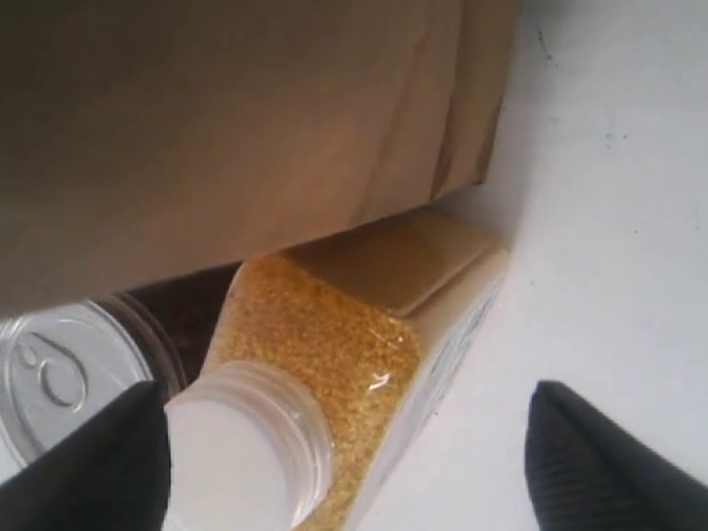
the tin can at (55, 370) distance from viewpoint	22 cm.
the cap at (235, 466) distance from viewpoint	14 cm.
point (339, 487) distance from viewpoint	16 cm.
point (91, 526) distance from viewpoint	9 cm.
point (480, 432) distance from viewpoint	29 cm.
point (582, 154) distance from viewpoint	25 cm.
